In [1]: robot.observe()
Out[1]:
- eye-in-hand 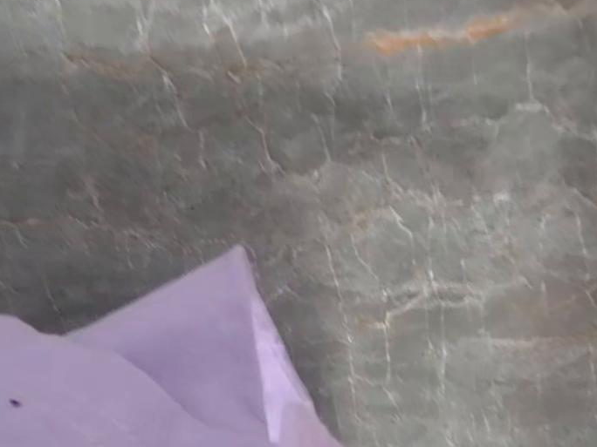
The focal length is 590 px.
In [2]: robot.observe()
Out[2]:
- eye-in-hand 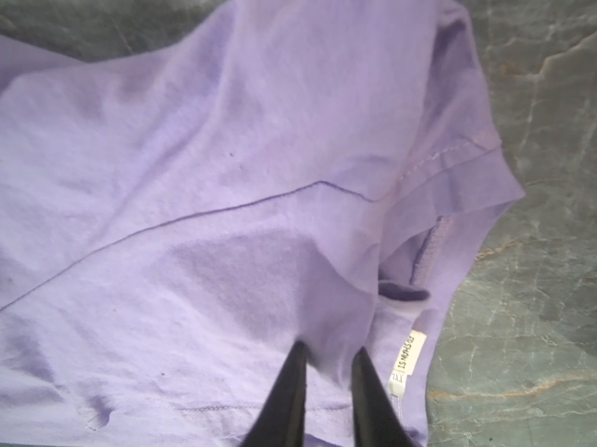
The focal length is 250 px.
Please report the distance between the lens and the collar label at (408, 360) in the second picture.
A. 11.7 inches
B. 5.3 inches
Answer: B. 5.3 inches
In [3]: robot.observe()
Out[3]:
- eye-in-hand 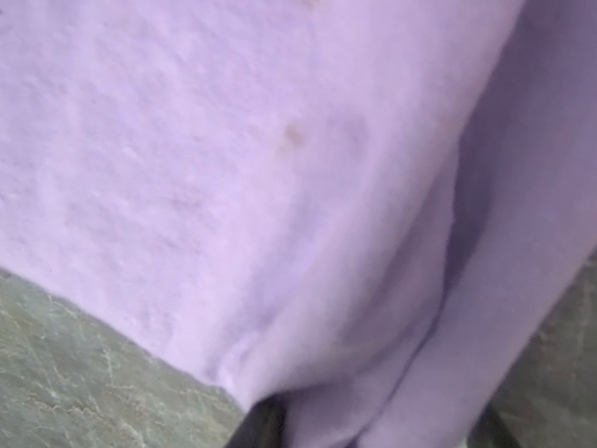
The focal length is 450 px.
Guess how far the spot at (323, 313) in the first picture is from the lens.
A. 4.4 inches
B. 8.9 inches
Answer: B. 8.9 inches
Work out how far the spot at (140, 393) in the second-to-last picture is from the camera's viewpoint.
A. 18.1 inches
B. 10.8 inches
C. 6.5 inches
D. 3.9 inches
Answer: C. 6.5 inches
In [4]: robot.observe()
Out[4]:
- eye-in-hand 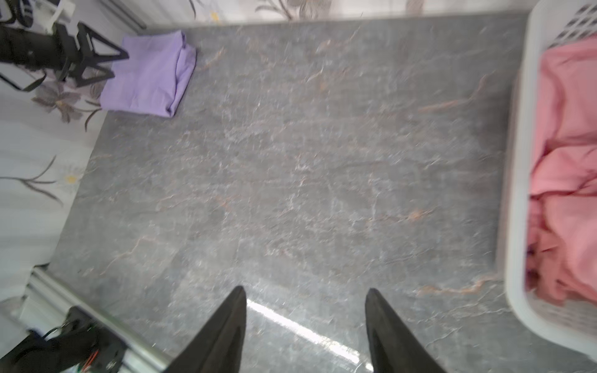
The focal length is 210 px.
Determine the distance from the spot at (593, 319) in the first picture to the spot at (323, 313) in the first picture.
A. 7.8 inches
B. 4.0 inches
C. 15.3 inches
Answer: B. 4.0 inches
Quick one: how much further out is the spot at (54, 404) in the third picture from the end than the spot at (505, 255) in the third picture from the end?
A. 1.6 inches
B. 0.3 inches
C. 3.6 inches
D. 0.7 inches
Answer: C. 3.6 inches
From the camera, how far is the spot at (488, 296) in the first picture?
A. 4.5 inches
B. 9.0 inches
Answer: B. 9.0 inches
